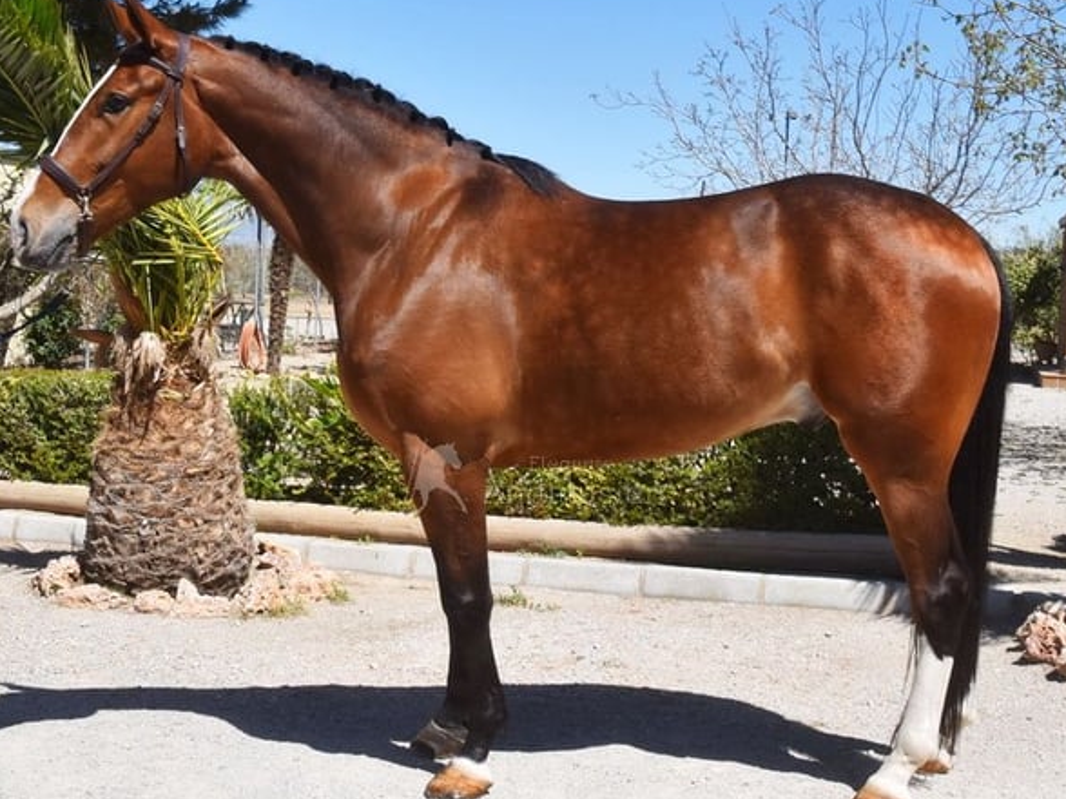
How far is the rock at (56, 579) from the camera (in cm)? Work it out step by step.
Endpoints: (33, 588), (79, 563)
Physical size ≈ 29.9 cm
Size in pixels = √((79 − 33)² + (588 − 563)²) = 52 px
Focal length ≈ 1190 px
Distance from the camera = focal length × physical size ÷ size in pixels = 1190 × 29.9 ÷ 52 = 684.2 cm
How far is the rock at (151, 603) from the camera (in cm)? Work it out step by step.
Endpoints: (133, 599), (175, 604)
Physical size ≈ 22.6 cm
Size in pixels = √((175 − 133)² + (604 − 599)²) = 42 px
Distance from the camera = focal length × physical size ÷ size in pixels = 1190 × 22.6 ÷ 42 = 640.3 cm
